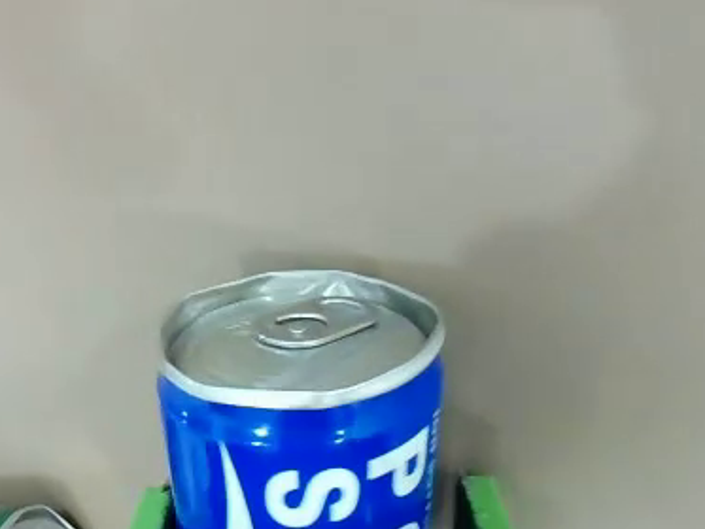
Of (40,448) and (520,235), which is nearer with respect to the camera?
(520,235)

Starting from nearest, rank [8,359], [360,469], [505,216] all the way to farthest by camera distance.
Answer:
[360,469] → [505,216] → [8,359]

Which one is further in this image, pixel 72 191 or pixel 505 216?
pixel 72 191

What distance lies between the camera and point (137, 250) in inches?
5.91

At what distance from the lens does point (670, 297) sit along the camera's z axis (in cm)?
11.9

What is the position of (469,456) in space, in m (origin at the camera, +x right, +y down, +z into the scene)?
(0.026, 0.041, 0.143)

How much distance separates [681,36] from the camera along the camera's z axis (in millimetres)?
103

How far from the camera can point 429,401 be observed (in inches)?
4.24

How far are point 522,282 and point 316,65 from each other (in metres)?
0.056

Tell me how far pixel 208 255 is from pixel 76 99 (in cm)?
4.6

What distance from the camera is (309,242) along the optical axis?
0.137 m

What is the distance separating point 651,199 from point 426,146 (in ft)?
0.137

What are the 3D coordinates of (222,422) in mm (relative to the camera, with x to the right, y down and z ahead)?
(-19, 24, 99)

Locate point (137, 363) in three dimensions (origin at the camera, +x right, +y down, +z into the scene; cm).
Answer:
(-5.3, 2.4, 16.2)

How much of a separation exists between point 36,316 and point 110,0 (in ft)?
0.279

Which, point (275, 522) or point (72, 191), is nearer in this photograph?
point (275, 522)

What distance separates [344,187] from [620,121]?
2.07 inches

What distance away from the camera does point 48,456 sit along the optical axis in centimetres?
18.5

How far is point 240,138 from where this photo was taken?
13.3cm

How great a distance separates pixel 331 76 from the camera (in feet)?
0.406

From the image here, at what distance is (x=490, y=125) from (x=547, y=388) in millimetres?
53

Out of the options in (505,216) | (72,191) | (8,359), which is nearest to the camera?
(505,216)

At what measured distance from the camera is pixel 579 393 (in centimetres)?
13.1
